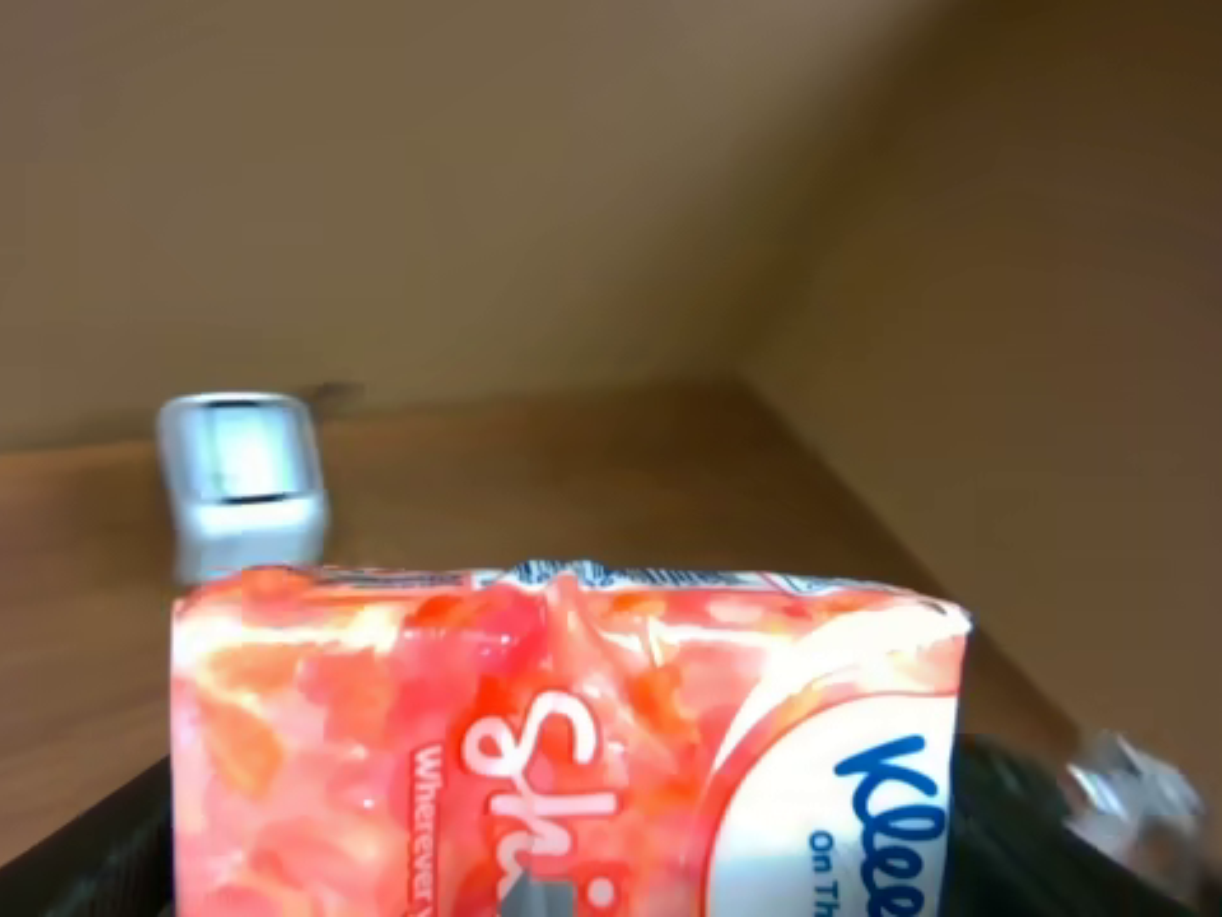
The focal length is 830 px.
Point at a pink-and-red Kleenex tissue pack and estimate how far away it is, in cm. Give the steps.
Position in the image: (566, 739)
Endpoints: (174, 739), (953, 739)
Size in the image = 953 - 174 = 779 px
Real size ~ 6.8 cm
Distance = focal length * real size / size in the image = 830 * 6.8 / 779 = 7.2 cm
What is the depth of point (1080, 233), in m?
0.841
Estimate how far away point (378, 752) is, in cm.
7.1
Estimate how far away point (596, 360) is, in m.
0.980
